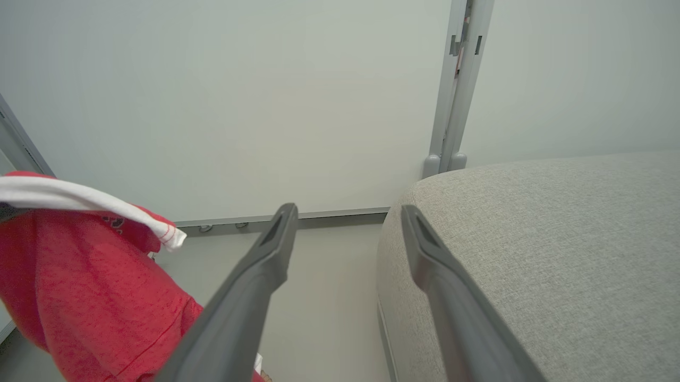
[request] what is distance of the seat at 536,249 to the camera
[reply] The camera sees the seat at 536,249 at a depth of 9.6 inches.
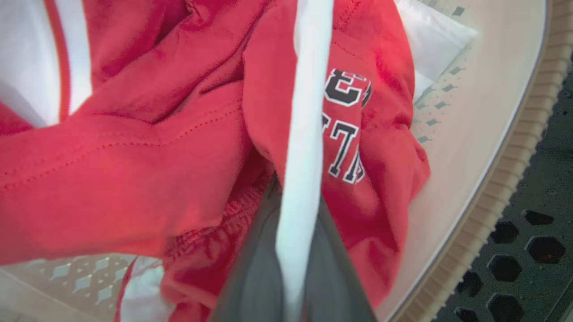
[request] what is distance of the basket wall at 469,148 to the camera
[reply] The camera sees the basket wall at 469,148 at a depth of 4.5 inches.
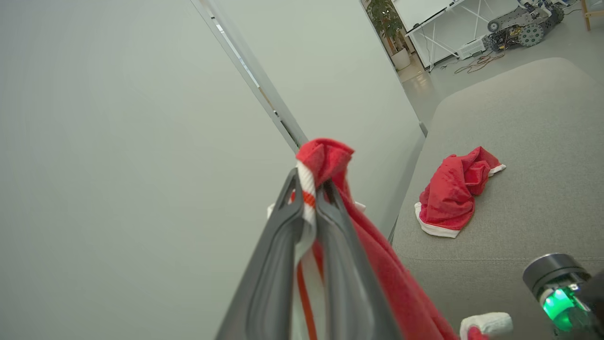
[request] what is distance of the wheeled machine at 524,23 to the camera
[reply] The camera sees the wheeled machine at 524,23 at a depth of 94.5 inches.
